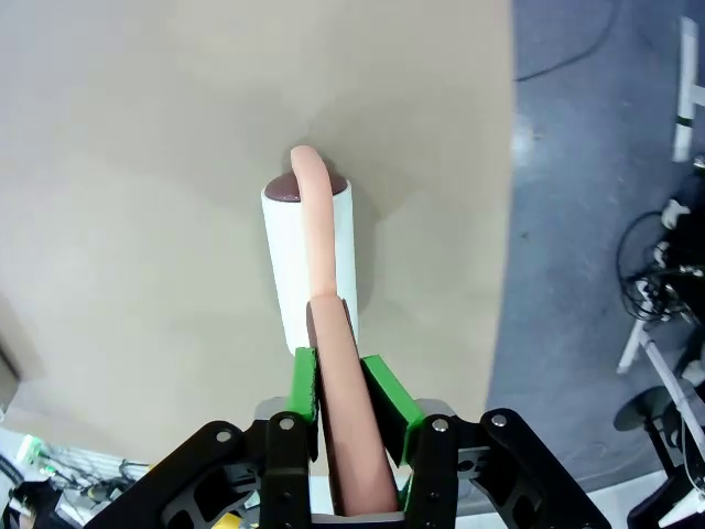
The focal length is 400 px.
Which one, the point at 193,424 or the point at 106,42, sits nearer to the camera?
the point at 106,42

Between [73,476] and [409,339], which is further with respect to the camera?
[73,476]

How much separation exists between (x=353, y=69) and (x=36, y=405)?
52.2 centimetres

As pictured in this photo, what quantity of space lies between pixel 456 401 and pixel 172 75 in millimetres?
310

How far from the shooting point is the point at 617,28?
2.668 ft

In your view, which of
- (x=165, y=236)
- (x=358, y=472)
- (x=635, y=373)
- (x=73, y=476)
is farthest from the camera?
(x=635, y=373)

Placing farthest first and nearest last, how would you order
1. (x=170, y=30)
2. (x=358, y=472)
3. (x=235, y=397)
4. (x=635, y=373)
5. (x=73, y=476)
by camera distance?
(x=635, y=373)
(x=73, y=476)
(x=235, y=397)
(x=170, y=30)
(x=358, y=472)

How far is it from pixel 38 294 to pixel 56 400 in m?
0.17

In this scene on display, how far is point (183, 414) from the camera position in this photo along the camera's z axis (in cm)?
34.0

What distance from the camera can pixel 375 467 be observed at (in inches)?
3.96

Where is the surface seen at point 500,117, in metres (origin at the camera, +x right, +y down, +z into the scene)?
(0.079, -0.082, 0.193)

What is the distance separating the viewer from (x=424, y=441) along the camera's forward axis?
0.10 metres

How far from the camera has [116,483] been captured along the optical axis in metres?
0.75

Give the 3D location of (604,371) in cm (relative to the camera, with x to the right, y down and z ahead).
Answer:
(110.9, 44.6, 148.9)

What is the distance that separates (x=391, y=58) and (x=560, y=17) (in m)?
1.03

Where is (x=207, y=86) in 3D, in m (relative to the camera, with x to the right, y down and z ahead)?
(-0.080, -0.101, 0.192)

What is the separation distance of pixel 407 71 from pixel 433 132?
0.118 ft

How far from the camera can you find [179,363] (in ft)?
0.99

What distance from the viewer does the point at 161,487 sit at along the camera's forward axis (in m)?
0.08

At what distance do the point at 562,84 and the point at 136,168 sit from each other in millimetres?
1113

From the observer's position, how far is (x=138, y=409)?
34.3 centimetres

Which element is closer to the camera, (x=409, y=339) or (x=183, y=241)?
(x=183, y=241)

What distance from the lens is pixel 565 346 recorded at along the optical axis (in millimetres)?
1414
